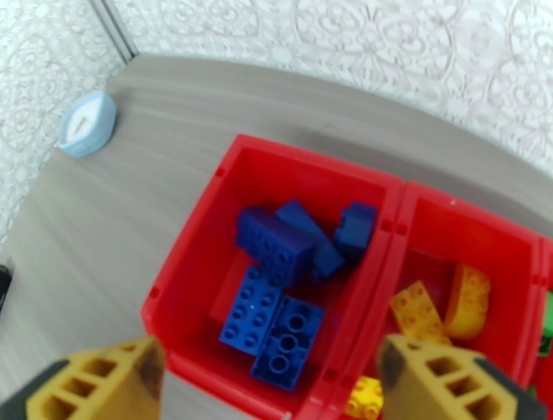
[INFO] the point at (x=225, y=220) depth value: 21cm
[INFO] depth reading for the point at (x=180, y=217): 27cm
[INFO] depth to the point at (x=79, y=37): 36cm
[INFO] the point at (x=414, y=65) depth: 27cm
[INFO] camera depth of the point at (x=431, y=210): 17cm
